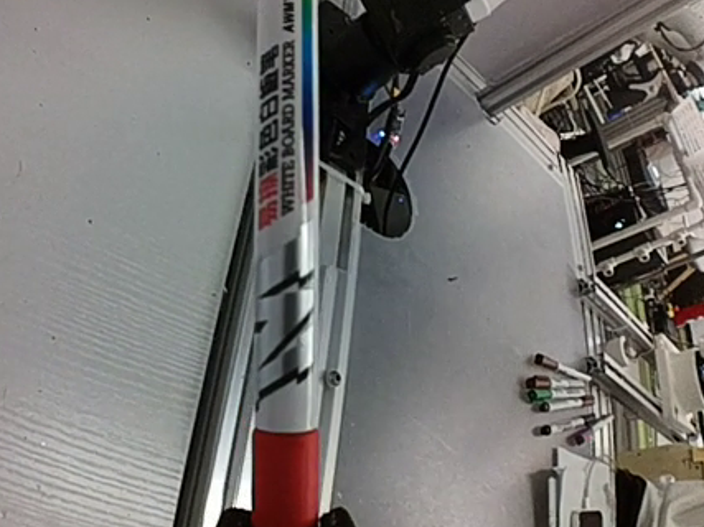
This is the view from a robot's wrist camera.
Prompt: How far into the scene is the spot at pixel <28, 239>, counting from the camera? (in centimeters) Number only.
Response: 27.2

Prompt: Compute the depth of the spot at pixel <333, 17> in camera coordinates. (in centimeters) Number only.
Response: 53.7

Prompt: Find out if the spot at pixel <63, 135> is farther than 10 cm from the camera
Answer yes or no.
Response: Yes

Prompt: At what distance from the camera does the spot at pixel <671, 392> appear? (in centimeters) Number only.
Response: 83.6

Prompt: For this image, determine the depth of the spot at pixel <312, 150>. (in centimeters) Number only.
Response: 8.9

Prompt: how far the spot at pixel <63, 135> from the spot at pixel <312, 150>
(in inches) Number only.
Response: 11.1

